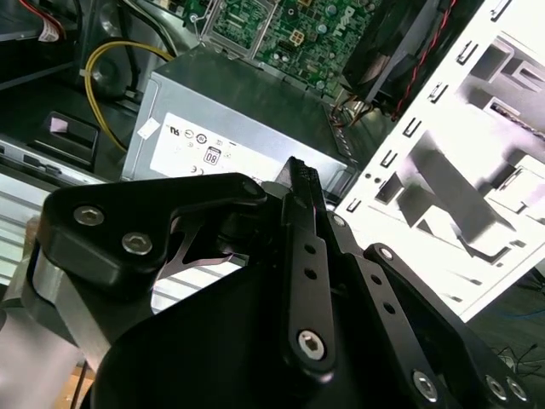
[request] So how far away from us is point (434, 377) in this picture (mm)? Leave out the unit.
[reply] 68
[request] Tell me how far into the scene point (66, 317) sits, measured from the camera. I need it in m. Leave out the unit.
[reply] 0.076
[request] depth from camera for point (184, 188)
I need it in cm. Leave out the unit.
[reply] 10.1
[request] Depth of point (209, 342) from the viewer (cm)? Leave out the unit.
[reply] 6.5
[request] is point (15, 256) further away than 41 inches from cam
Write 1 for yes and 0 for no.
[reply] 0
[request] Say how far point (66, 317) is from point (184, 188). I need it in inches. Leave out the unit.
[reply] 1.7
